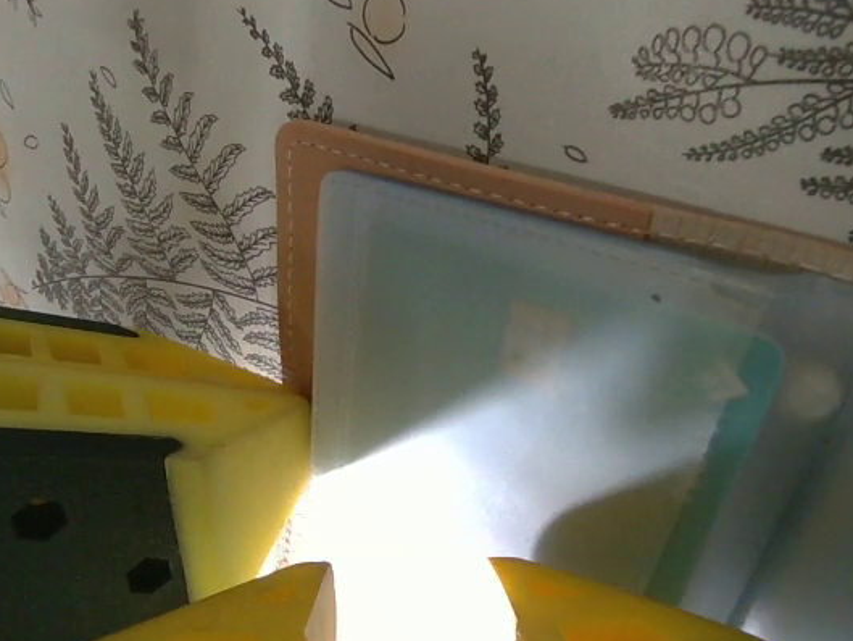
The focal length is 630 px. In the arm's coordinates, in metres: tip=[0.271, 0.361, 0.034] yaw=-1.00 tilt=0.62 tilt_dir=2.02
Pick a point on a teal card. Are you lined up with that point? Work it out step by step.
Teal card: at (745, 431)
Spot straight below the gripper: (449, 550)
Error right in the image ≈ 0.039 m
Error up in the image ≈ 0.032 m
Image right, in the arm's axes = (cos(yaw), sin(yaw)) = (cos(-1.00), sin(-1.00)) = (0.540, -0.841)
Image up, in the arm's axes = (-sin(yaw), cos(yaw)) = (0.841, 0.540)
Move = error right × image right + error up × image up = 0.039 × (0.540, -0.841) + 0.032 × (0.841, 0.540) = (0.048, -0.016) m
Goal = tip + move = (0.271, 0.361) + (0.048, -0.016) = (0.319, 0.345) m
Distance to move = √(0.048² + (-0.016)²) = 0.051 m
Lined up (within 0.02 m)? 0.051 ≥ 0.02, so no
